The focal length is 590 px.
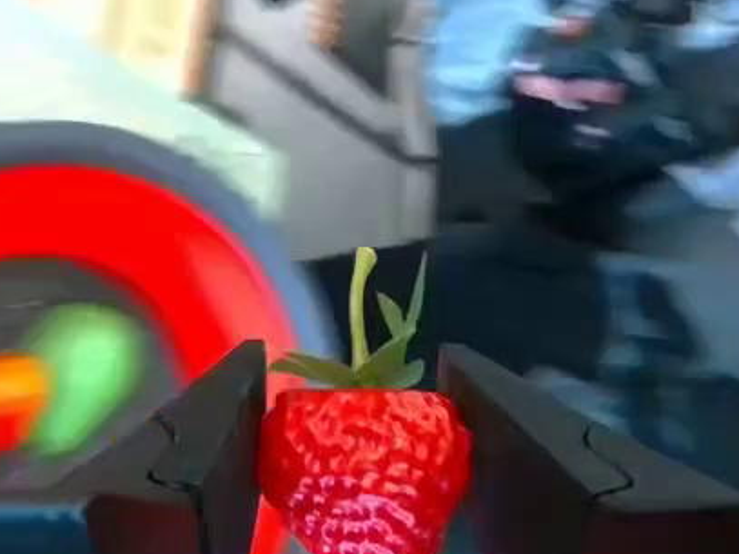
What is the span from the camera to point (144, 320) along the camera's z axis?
25.9cm

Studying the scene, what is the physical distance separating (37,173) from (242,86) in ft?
5.45

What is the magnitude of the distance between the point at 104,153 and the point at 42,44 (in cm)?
11.1

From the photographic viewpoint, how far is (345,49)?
2.19 metres

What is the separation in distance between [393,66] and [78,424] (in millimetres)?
2410

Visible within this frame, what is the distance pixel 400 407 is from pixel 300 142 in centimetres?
189.5

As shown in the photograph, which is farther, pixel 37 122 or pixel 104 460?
pixel 37 122

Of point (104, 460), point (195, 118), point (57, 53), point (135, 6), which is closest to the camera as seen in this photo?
point (104, 460)

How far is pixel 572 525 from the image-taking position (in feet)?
0.21

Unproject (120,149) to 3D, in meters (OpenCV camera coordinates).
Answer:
(-0.086, -0.044, 0.194)

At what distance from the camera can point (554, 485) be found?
6.7 cm

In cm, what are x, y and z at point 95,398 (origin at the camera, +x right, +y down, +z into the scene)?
(-11.3, 5.0, 23.1)

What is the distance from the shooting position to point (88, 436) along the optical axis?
23.6cm

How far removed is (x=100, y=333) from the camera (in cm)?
23.1

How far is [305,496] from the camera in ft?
0.28

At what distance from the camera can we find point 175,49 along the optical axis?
50.6 centimetres

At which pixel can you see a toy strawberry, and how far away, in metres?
(367, 471), 0.084 metres

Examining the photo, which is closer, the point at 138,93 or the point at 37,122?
the point at 37,122
